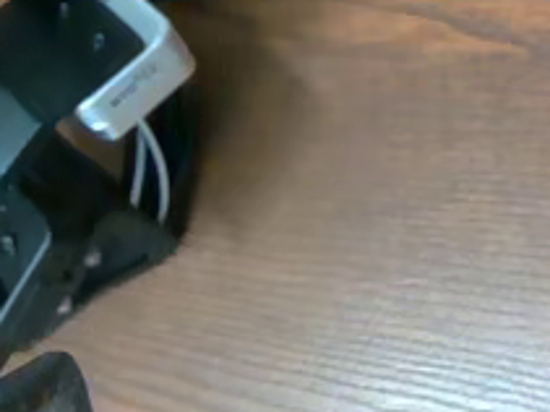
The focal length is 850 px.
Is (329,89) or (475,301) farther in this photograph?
(329,89)

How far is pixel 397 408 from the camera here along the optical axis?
13.12 inches

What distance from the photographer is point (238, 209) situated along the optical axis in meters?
0.372

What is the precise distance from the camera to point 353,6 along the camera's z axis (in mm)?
347

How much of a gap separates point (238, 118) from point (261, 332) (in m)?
0.091

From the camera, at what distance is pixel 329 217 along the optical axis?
0.350m

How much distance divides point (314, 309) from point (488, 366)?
76 millimetres

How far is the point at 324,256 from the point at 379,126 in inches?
2.27

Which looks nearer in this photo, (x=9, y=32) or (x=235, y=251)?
(x=9, y=32)

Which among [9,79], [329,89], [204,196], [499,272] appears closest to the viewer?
[9,79]

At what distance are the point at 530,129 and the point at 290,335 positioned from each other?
129 millimetres

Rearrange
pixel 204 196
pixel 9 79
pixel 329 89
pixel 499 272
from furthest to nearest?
pixel 204 196
pixel 329 89
pixel 499 272
pixel 9 79

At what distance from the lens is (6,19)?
29.5 cm

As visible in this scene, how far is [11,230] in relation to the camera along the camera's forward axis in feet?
0.951

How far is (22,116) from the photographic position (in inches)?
11.03

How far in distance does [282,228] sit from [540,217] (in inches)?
4.30

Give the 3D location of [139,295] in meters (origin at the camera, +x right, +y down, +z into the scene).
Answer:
(-0.056, 0.038, 0.395)

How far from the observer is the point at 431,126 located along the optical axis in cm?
32.9

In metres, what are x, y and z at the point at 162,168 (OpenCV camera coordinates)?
(-0.044, -0.016, 0.367)

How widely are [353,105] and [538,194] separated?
8.5 cm

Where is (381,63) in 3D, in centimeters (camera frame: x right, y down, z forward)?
(4.4, -5.8, 34.0)

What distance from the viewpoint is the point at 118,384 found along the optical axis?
0.399 m

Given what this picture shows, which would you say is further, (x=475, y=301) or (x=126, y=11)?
(x=475, y=301)
